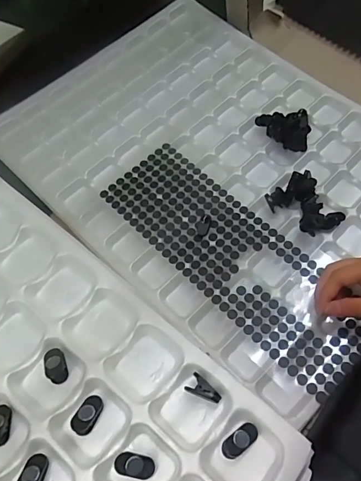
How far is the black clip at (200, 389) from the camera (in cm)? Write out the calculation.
Opposite edges: (193, 372), (218, 402)
Physical span ≈ 2.4 cm
Span in pixels = √((218 − 193)² + (402 − 372)²) = 39 px
Focal length ≈ 400 px
Depth = focal length × physical span / span in pixels = 400 × 2.4 / 39 = 24.6 cm
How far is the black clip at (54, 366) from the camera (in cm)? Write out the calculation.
Opposite edges: (51, 349), (59, 384)
Physical span ≈ 2.4 cm
Span in pixels = √((59 − 51)² + (384 − 349)²) = 36 px
Depth = focal length × physical span / span in pixels = 400 × 2.4 / 36 = 26.7 cm
